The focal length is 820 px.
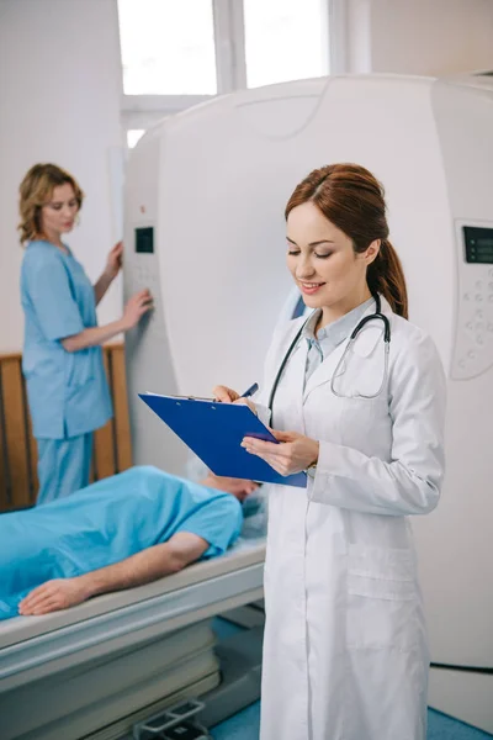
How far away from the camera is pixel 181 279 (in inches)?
85.1

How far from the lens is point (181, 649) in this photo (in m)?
1.88

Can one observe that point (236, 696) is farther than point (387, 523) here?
Yes

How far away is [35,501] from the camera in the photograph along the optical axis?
3188 millimetres

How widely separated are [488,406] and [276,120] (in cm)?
82

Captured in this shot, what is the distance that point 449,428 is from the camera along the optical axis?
1.69 meters

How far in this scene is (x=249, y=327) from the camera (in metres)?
2.08

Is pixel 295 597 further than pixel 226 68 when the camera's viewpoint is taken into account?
No

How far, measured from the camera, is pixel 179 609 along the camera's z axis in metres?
1.75

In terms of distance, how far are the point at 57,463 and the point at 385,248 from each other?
5.34 ft

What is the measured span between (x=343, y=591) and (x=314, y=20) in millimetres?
2887

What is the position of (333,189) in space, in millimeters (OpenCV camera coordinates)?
(122, -253, 1147)

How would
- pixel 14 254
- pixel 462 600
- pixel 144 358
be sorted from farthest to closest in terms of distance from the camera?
pixel 14 254 → pixel 144 358 → pixel 462 600

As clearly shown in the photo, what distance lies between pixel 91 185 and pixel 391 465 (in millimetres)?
2353

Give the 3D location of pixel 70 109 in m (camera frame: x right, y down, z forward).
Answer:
(-0.66, -0.98, 3.09)

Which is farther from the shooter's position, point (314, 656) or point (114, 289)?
point (114, 289)

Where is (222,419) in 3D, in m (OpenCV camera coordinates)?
(-0.03, 0.07, 1.11)

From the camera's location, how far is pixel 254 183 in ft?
6.43

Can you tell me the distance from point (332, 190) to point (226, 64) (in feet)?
7.68

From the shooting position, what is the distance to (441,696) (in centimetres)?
184

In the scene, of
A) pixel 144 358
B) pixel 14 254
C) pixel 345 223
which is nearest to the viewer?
pixel 345 223

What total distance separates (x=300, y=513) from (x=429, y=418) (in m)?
0.25

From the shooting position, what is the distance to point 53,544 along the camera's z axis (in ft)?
5.72
